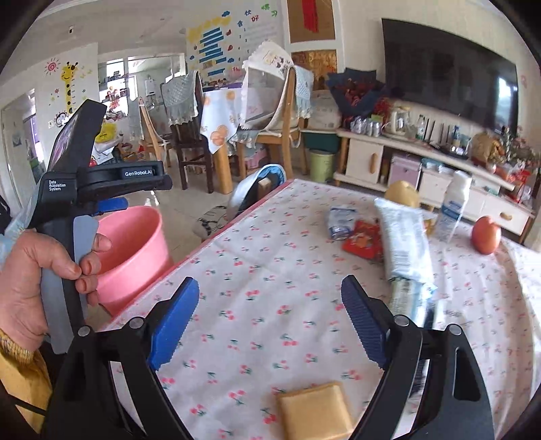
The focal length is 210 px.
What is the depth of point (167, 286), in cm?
26.1
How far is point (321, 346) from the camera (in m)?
0.188
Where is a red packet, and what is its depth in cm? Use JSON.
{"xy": [363, 237], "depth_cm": 30.9}
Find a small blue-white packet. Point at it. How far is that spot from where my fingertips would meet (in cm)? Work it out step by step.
Where the fingertips would meet: at (273, 281), depth ≈ 12.9 cm
Small blue-white packet: at (341, 222), depth ≈ 34.3 cm
Ahead = object depth − fingertip depth = 34.3 − 12.9 = 21.4 cm
Right of the fingertips ≈ 11.7 cm
Down from the fingertips ≈ -4.0 cm
Straight-line distance = √(ahead² + right² + down²) = √(21.4² + 11.7² + (-4.0)²) = 24.7 cm
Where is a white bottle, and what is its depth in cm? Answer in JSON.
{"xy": [451, 210], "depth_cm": 28.0}
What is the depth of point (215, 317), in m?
0.223
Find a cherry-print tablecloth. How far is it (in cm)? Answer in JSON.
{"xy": [271, 257], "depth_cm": 30.7}
